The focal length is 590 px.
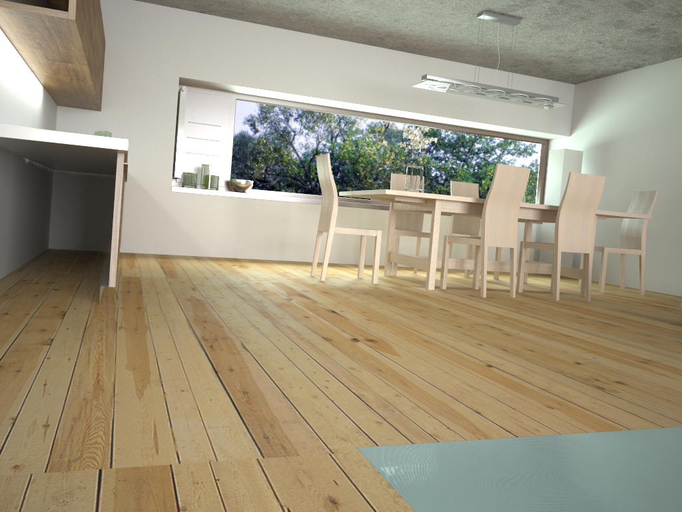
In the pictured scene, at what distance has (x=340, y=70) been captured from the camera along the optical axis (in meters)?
6.48

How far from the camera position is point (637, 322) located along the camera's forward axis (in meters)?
3.81

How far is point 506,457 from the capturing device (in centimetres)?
137

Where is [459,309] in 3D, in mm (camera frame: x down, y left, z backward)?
(450, -750, -3727)

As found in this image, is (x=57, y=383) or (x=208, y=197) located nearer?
(x=57, y=383)

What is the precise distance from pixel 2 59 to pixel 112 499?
9.47ft

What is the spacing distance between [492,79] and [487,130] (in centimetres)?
71

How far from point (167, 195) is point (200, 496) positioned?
5.17m

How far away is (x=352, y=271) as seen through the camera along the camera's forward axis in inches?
229

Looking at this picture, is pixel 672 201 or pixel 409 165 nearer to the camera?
pixel 672 201

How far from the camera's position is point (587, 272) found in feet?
15.8

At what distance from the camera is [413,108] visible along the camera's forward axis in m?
6.81

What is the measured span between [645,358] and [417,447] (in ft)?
5.70

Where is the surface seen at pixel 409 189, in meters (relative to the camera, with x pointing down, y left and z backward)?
(-0.42, -0.59, -5.07)

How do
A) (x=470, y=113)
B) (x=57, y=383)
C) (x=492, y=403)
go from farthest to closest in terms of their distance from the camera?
(x=470, y=113), (x=492, y=403), (x=57, y=383)

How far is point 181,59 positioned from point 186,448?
5293 millimetres

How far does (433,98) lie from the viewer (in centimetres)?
689

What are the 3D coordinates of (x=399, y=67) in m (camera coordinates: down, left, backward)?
(-1.95, -0.66, -6.72)

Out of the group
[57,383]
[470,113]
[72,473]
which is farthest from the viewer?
[470,113]

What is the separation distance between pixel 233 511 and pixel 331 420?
1.71 feet

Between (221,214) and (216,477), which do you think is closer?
(216,477)

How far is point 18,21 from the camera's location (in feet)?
9.49

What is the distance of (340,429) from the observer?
146 centimetres
